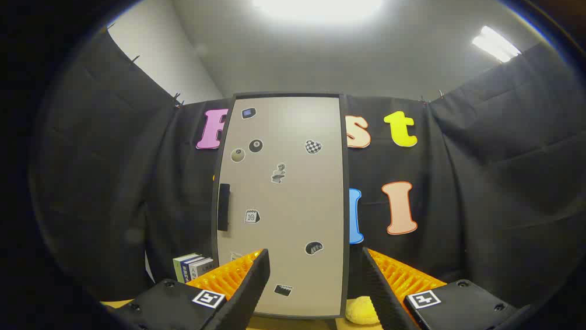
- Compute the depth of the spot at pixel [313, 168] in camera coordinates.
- 51.0 cm.
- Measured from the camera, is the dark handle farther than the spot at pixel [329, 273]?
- Yes.
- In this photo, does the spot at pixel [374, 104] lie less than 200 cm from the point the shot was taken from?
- Yes.
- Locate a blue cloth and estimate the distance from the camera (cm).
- No blue cloth visible.
